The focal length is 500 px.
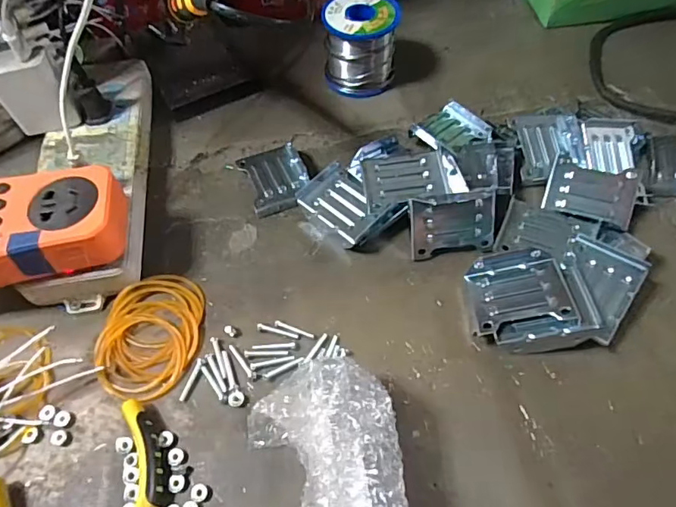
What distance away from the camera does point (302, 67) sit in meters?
0.467

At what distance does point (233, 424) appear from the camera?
0.291 m

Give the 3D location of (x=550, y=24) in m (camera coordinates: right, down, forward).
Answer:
(0.210, -0.227, 0.495)

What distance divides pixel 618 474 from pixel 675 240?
178 mm

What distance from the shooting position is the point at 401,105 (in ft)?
1.459

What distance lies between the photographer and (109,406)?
0.980ft

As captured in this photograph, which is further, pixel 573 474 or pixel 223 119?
pixel 223 119

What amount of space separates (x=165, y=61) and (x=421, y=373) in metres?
0.362

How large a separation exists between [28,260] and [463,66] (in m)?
0.401

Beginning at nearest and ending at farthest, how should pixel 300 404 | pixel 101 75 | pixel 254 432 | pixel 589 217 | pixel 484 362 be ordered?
pixel 300 404
pixel 254 432
pixel 484 362
pixel 589 217
pixel 101 75

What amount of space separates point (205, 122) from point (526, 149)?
271 mm

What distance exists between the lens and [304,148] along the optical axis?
16.34 inches

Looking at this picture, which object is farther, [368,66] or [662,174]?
[368,66]

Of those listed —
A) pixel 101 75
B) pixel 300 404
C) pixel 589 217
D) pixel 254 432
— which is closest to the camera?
pixel 300 404

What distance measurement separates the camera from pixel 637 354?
0.313 metres

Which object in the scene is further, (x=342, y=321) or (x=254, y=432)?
(x=342, y=321)

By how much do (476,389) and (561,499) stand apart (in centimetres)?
6.9

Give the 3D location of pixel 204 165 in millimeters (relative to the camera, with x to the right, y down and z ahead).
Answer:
(-110, -72, 407)

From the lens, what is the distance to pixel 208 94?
1.440ft

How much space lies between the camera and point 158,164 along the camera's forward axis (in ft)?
1.336

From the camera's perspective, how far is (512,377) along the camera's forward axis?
30.5cm

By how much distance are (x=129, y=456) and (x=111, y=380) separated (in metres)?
0.050

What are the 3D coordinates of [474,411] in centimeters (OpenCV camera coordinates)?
(8.0, 9.2, 29.4)
